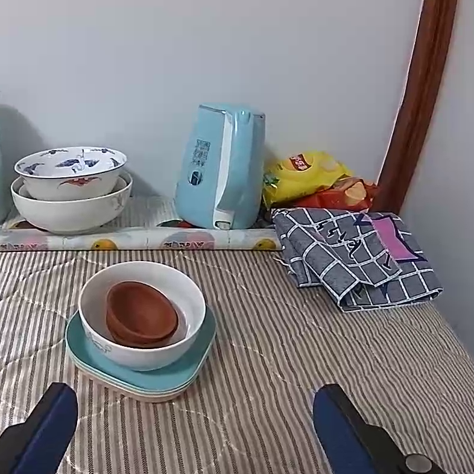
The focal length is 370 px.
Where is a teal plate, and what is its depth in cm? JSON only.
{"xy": [172, 379], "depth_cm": 34.2}
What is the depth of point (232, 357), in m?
0.415
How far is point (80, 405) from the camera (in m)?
0.339
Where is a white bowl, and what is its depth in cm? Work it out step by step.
Position in the image: (169, 281)
Opposite edges: (80, 294), (196, 333)
Apparent span = √((196 − 80)² + (333 − 294)²) = 122 px
Actual span ≈ 12.0 cm
Depth = focal length × actual span ÷ apparent span = 370 × 12.0 ÷ 122 = 36.4 cm
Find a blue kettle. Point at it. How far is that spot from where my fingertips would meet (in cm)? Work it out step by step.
Where the fingertips would meet: pixel (194, 387), depth ≈ 13.1 cm
Blue kettle: pixel (219, 186), depth ≈ 54.9 cm
Ahead = object depth − fingertip depth = 54.9 − 13.1 = 41.8 cm
Right of the fingertips ≈ 3.7 cm
Down from the fingertips ≈ -19.4 cm
Distance = √(ahead² + right² + down²) = √(41.8² + 3.7² + (-19.4)²) = 46.2 cm
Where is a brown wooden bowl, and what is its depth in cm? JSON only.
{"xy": [142, 319], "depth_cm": 36.5}
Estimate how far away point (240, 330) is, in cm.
44.7
